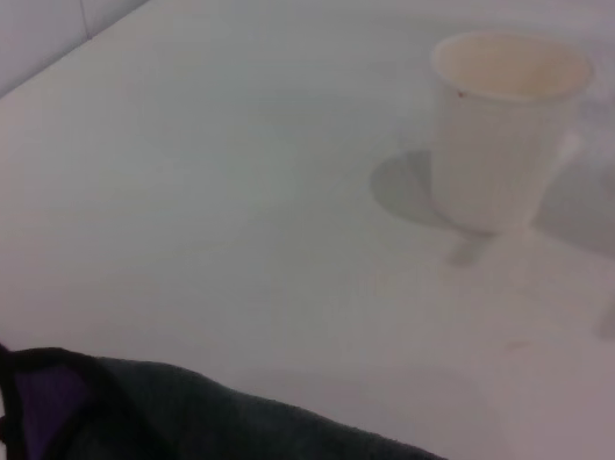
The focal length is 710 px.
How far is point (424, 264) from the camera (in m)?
0.34
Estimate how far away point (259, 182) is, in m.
0.40
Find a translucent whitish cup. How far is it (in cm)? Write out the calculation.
Location: (509, 87)
Edges: (512, 33), (512, 227)
Size in pixels = 227 - 33 = 194 px
Physical size ≈ 9.7 cm
Distance from the camera = focal length * physical size / size in pixels = 710 * 9.7 / 194 = 35.5 cm
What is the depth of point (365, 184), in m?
0.40
